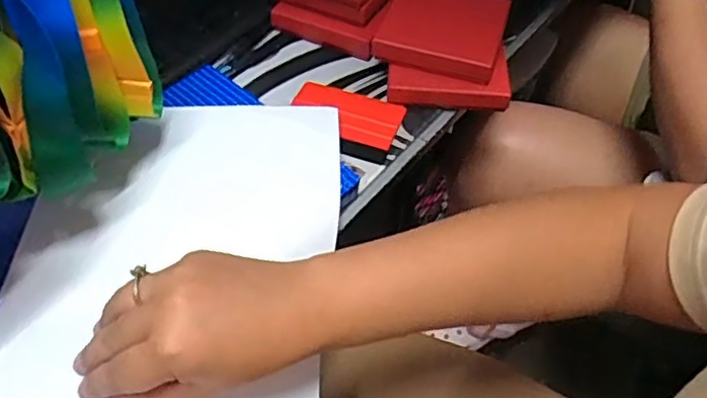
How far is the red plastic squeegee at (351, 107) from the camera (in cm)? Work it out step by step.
Opposite edges: (292, 100), (398, 130)
Actual size ≈ 9.7 cm
Apparent size = √((398 - 292)² + (130 - 100)²) = 110 px
Focal length ≈ 610 px
Depth = focal length × actual size / apparent size = 610 × 9.7 / 110 = 53.8 cm
